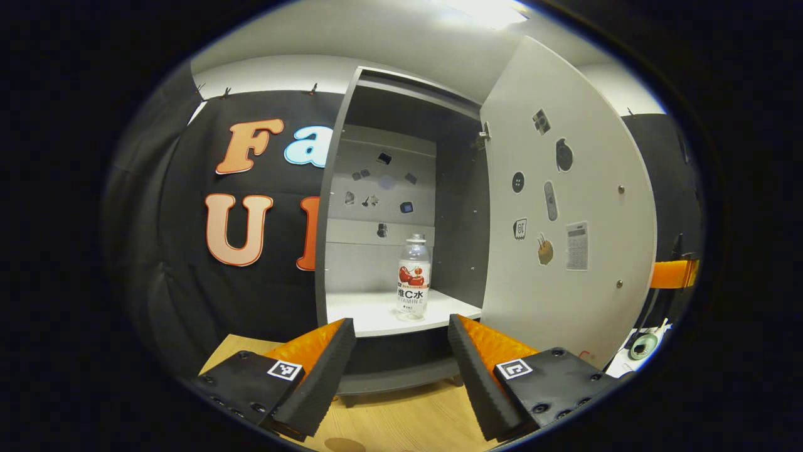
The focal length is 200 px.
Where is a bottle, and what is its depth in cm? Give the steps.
Position in the image: (416, 258)
Edges: (397, 276), (429, 278)
Span in the image = sqrt((429 - 397)^2 + (278 - 276)^2) = 32 px
Real span: about 6.2 cm
Depth = focal length * real span / span in the image = 200 * 6.2 / 32 = 38.8 cm
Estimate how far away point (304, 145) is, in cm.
72.3
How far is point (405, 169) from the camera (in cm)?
66.9
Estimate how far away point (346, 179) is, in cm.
59.8
